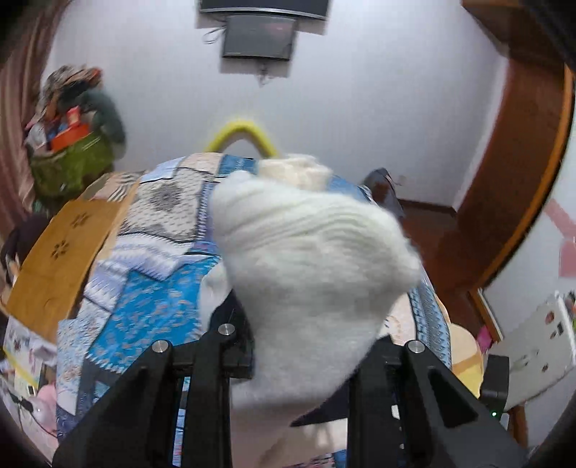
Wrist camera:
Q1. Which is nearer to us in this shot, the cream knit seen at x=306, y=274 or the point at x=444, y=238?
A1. cream knit seen at x=306, y=274

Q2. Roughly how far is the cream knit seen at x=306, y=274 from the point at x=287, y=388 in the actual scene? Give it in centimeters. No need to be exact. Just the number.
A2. 4

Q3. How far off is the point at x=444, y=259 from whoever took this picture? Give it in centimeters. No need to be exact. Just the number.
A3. 138

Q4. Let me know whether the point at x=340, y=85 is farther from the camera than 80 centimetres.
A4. Yes

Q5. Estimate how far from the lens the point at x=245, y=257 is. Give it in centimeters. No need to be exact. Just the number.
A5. 7

